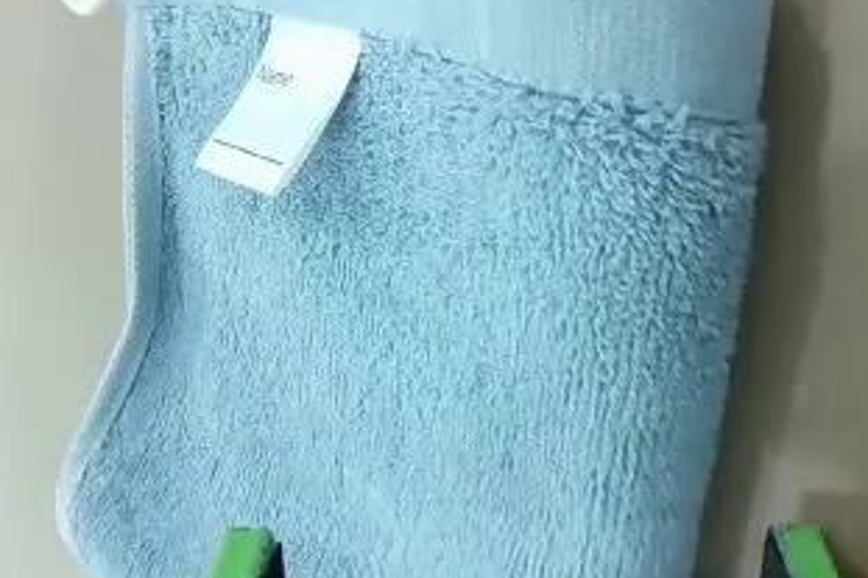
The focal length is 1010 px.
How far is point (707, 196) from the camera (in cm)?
13.3
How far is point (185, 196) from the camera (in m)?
0.222
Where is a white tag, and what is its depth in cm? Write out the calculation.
Position in the image: (286, 104)
Endpoints: (240, 182), (324, 25)
Size in pixels = sqrt((324 - 240)**2 + (182 - 25)**2) = 178 px
True size ~ 3.4 cm
Distance = focal length * true size / size in pixels = 1010 * 3.4 / 178 = 19.3 cm
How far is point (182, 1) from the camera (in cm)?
20.7
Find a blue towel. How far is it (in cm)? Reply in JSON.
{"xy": [442, 364], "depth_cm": 17.1}
